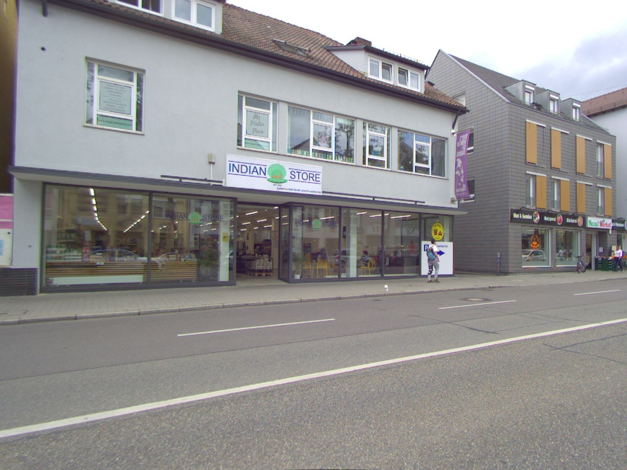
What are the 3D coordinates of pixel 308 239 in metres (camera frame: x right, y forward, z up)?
(-0.30, 25.37, -0.28)

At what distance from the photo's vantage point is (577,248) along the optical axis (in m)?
23.7

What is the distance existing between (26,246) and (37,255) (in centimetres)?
36

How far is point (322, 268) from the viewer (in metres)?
16.7

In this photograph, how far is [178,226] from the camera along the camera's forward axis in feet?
69.4

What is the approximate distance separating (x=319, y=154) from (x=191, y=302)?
8.09 m

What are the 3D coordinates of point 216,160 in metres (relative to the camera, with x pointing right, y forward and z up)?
(-3.27, 13.26, 2.43)

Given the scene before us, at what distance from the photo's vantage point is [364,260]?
58.3 feet

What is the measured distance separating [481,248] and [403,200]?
8645mm

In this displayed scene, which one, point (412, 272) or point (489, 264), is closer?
point (412, 272)

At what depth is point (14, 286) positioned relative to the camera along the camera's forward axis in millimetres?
10630

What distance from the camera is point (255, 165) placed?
12863 mm

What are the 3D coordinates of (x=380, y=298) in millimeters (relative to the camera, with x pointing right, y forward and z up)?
(1834, 10484, -1682)

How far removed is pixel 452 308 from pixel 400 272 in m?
9.23

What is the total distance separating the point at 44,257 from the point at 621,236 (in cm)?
3957

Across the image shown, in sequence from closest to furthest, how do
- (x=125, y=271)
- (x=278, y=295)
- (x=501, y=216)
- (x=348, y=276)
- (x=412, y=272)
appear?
1. (x=278, y=295)
2. (x=125, y=271)
3. (x=348, y=276)
4. (x=412, y=272)
5. (x=501, y=216)

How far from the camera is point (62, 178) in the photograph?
1104 centimetres

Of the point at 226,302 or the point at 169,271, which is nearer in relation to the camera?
the point at 226,302

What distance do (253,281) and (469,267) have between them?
14.2 metres

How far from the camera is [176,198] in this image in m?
16.1

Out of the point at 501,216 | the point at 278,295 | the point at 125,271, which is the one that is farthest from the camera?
the point at 501,216

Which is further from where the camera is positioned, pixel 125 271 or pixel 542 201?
pixel 542 201

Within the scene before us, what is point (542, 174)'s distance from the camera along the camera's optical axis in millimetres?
21923
